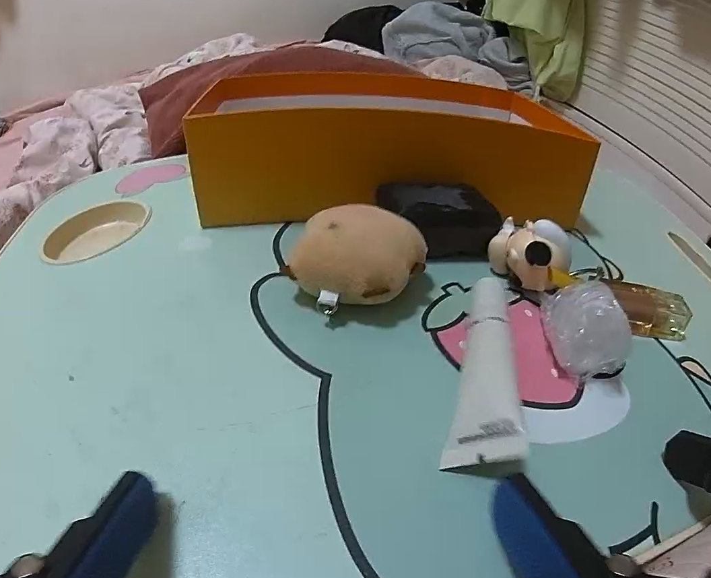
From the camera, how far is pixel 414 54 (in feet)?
3.455

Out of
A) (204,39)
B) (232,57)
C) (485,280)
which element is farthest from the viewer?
(204,39)

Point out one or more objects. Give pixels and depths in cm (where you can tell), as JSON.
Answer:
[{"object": "orange box", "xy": [379, 179], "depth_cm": 21.7}, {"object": "clear yellow bottle", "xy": [655, 310]}, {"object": "white tube", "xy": [487, 381], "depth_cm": 12.6}, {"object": "mint lap table", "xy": [123, 381], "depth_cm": 13.5}, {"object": "black pouch", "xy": [439, 213], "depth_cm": 19.3}, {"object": "tan plush toy", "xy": [359, 253], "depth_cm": 15.7}]

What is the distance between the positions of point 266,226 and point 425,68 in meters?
0.986

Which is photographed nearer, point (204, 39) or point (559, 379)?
point (559, 379)

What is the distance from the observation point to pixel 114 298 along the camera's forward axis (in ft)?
0.572

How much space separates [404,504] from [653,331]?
0.532 feet

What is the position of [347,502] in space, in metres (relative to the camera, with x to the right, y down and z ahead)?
(-0.002, 0.060, 0.106)

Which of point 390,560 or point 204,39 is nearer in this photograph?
point 390,560

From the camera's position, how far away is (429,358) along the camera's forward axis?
0.503 ft

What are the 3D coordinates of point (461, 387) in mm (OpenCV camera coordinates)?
(36, 32, 133)

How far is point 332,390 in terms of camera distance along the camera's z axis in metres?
0.139

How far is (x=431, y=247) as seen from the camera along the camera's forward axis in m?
0.201

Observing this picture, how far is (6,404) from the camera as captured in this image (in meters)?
0.120

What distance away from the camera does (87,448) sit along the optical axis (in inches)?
4.37

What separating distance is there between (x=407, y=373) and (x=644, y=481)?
0.330ft

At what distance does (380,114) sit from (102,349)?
16.7 centimetres

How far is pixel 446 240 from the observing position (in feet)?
0.653
